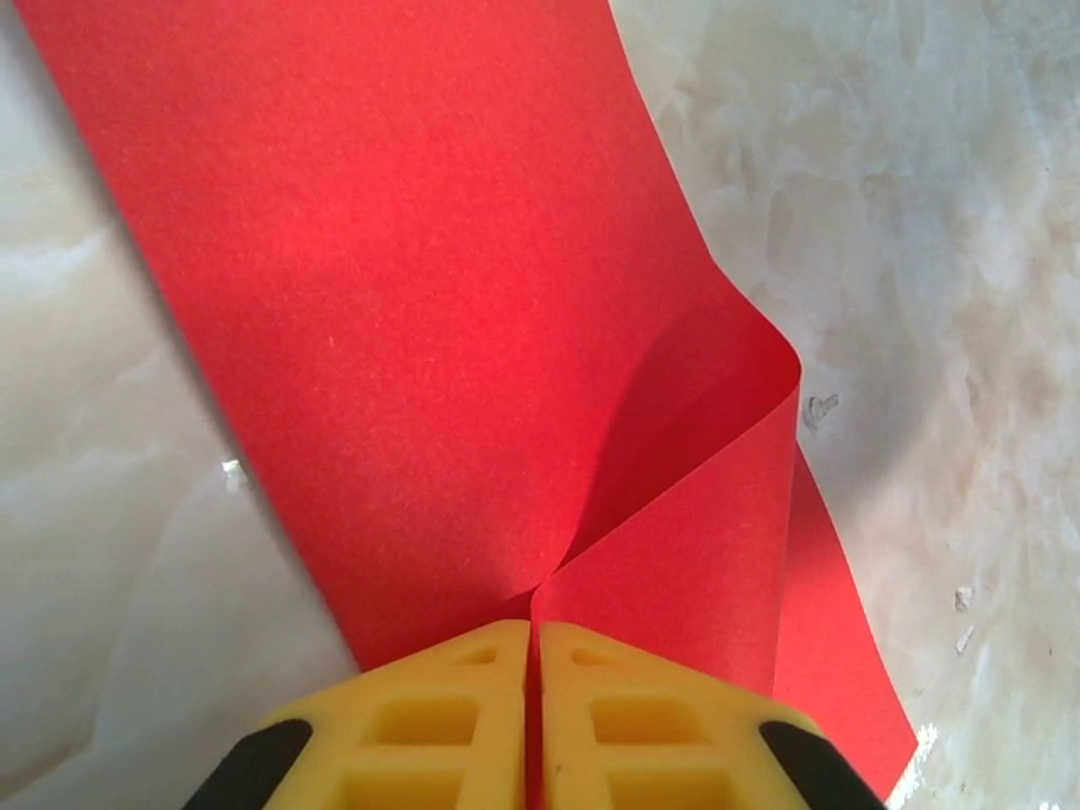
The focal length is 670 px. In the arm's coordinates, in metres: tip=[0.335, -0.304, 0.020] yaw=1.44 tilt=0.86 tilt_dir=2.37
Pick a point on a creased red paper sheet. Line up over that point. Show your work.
Creased red paper sheet: pixel (496, 383)
Spot straight below the gripper: (515, 648)
Gap right in the image: about -0.004 m
Gap up in the image: about 0.040 m
Image right, in the arm's axes = (cos(yaw), sin(yaw)) = (cos(1.44), sin(1.44)) = (0.130, 0.991)
Image up, in the arm's axes = (-sin(yaw), cos(yaw)) = (-0.991, 0.130)
Move = gap right * image right + gap up * image up = -0.004 * (0.130, 0.991) + 0.040 * (-0.991, 0.130) = (-0.040, 0.001) m
New position = tip + move = (0.335, -0.304) + (-0.040, 0.001) = (0.295, -0.303) m
Length of the move = sqrt((-0.040)^2 + 0.001^2) = 0.040 m
Already lined up (within 0.02 m)? 0.040 >= 0.02, so no
